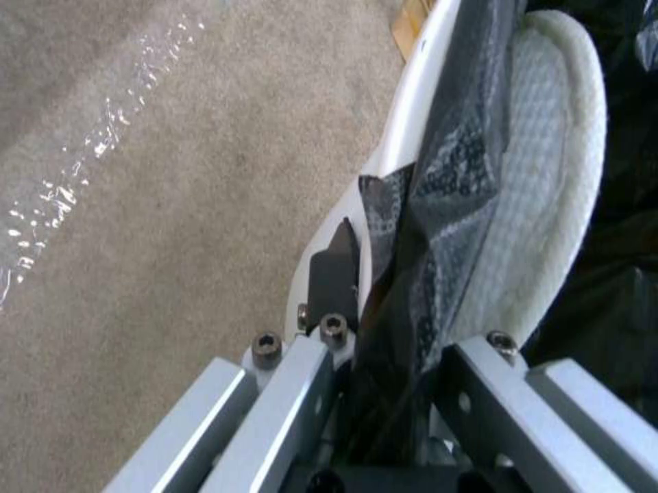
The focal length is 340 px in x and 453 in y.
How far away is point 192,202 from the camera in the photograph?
0.386 metres

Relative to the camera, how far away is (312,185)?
47.6 cm

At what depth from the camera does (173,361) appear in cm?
33.0

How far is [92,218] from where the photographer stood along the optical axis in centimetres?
33.1

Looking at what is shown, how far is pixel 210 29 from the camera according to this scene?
0.465m

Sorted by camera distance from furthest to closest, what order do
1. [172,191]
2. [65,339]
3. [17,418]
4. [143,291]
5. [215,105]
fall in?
[215,105] → [172,191] → [143,291] → [65,339] → [17,418]

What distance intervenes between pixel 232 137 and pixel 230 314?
17.5cm

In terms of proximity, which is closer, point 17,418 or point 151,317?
point 17,418

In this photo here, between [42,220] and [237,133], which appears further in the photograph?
[237,133]

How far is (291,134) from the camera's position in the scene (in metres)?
0.484

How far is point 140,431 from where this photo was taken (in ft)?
0.991

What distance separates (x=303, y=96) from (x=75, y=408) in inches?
15.88

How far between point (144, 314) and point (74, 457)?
102mm

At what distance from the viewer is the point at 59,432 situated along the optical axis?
0.276 metres

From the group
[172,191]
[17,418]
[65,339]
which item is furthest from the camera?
[172,191]

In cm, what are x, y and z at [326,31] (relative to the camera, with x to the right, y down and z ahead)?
(-0.3, -28.0, 58.6)

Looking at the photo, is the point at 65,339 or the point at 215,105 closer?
the point at 65,339

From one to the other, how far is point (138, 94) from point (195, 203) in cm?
11.7

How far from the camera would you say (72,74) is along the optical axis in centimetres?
35.9

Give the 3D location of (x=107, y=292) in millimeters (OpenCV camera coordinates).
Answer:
(-212, 35, 320)

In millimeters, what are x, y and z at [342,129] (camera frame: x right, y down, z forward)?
(23, -138, 536)

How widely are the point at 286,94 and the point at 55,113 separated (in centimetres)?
27.7

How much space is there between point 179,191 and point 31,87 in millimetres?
156
